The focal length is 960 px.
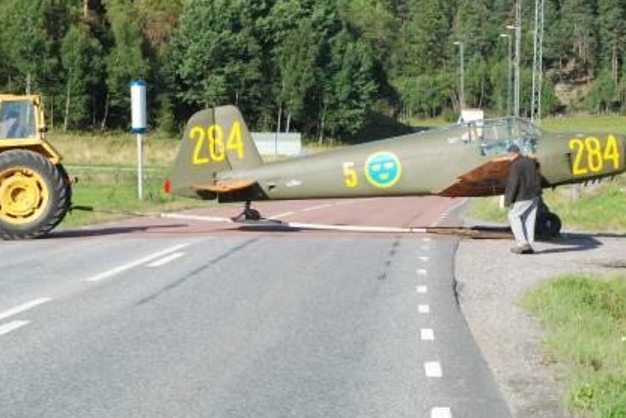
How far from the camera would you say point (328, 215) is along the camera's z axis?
2930 centimetres

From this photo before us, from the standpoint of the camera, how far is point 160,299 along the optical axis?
11634mm

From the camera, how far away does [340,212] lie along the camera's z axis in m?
31.0

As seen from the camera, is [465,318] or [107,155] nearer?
[465,318]

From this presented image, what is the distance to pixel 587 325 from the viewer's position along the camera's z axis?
32.7 feet

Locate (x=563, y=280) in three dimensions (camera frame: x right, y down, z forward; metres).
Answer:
(3.49, 0.99, 13.33)

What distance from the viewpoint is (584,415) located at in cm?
669

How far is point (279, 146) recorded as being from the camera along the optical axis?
223 feet

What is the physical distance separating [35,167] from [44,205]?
85 centimetres

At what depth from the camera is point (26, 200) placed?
62.5 feet

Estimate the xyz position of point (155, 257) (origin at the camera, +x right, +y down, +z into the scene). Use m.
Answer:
(-2.65, 0.82, 16.32)

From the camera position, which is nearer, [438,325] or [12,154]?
[438,325]

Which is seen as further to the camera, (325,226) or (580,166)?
(325,226)

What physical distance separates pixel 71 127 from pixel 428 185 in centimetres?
6058

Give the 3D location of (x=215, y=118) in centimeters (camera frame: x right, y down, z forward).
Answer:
(-220, -207, 2181)

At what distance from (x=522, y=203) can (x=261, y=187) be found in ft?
20.8

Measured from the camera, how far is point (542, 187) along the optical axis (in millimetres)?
19705

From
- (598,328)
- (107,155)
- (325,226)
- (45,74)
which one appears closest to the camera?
(598,328)

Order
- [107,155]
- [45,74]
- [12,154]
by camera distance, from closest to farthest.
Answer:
[12,154], [107,155], [45,74]

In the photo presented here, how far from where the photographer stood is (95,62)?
77.2 meters

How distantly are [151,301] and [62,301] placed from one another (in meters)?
1.02

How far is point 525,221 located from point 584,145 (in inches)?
143

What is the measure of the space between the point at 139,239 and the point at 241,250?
3294 mm
